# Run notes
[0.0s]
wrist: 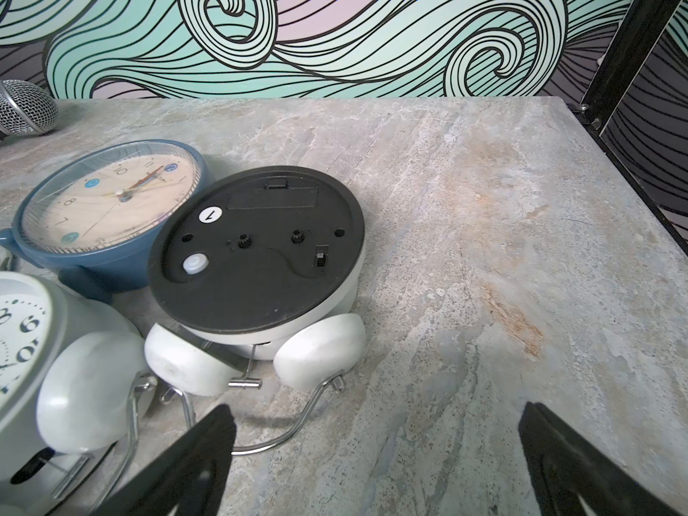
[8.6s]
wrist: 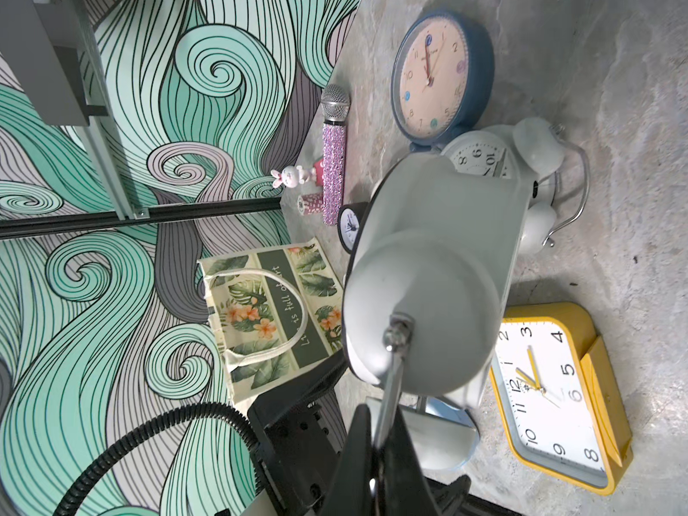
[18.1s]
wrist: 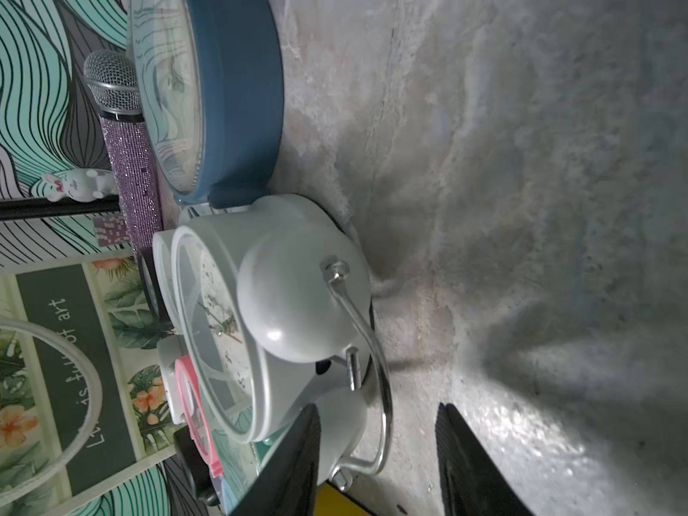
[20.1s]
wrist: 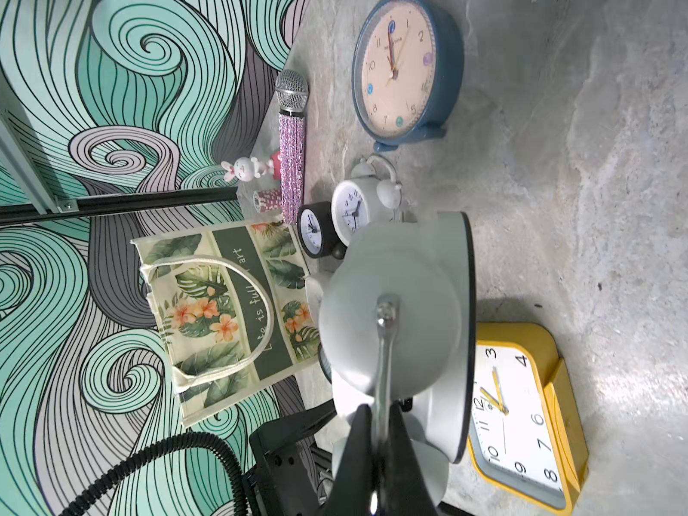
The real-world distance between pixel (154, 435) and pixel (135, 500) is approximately 11 centimetres.
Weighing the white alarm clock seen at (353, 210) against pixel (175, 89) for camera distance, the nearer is the white alarm clock seen at (353, 210).
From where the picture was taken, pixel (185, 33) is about 46 centimetres away.
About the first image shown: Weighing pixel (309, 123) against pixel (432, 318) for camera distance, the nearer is pixel (432, 318).
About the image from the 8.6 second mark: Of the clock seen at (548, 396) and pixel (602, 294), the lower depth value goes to pixel (602, 294).
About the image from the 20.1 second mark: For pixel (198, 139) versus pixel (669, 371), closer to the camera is pixel (669, 371).
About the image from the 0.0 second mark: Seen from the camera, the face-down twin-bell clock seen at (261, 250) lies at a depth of 17 centimetres.
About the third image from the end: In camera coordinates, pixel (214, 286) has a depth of 60 centimetres.
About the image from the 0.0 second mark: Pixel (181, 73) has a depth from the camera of 42 centimetres.
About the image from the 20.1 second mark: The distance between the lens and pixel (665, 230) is 17 centimetres.
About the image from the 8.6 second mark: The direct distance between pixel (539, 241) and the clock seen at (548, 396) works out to 15 centimetres.
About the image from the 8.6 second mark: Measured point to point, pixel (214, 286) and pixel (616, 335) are 62 centimetres apart.
